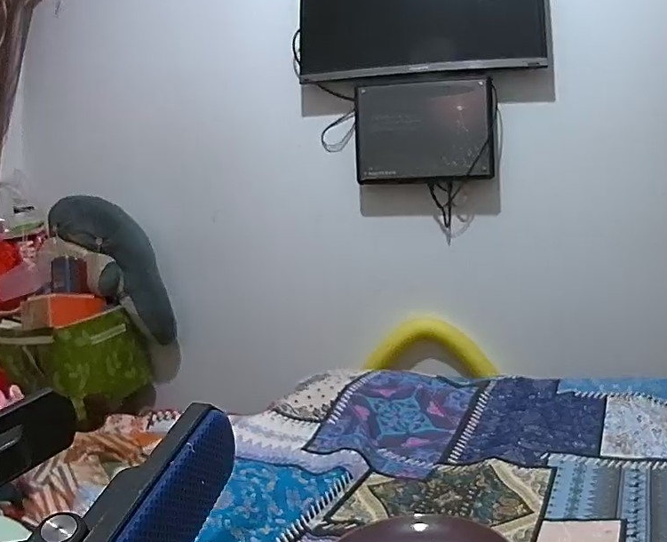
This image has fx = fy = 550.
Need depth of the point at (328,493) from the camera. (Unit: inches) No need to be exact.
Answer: 25 inches
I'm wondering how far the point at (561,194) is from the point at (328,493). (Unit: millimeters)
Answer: 1160 millimeters
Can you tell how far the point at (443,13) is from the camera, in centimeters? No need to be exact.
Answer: 141 centimeters
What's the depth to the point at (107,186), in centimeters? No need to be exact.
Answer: 193 centimeters
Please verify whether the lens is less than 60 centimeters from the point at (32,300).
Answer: no
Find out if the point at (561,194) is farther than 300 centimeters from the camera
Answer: no
